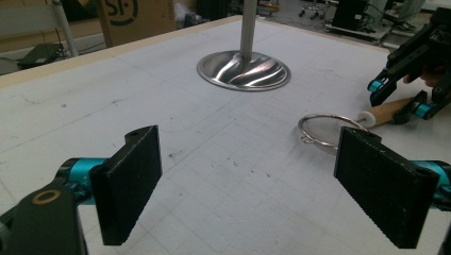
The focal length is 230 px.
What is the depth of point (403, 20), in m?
2.927
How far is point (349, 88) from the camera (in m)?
0.341
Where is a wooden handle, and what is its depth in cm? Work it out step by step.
Pixel: (377, 116)
Edge pixels: (383, 104), (389, 121)
Span in the image = √((389 − 383)² + (121 − 104)²) = 18 px
True span ≈ 2.0 cm
Depth = focal length × true span / span in the image = 230 × 2.0 / 18 = 25.6 cm
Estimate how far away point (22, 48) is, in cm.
190.0
